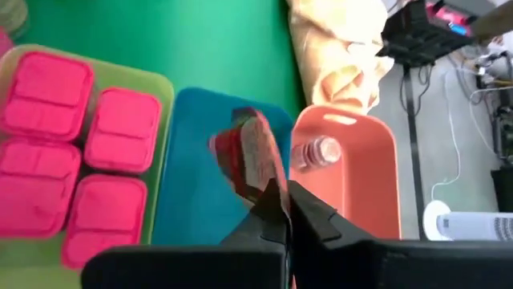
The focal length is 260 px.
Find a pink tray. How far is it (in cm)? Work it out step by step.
Position in the image: (40, 164)
Edges: (40, 141), (40, 237)
Size in pixels = 237 - 141 = 96 px
Real size ≈ 6.6 cm
Depth = focal length * real size / size in pixels = 260 * 6.6 / 96 = 17.9 cm
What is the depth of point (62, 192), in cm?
18.2
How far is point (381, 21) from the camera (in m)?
0.411
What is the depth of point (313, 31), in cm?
37.2
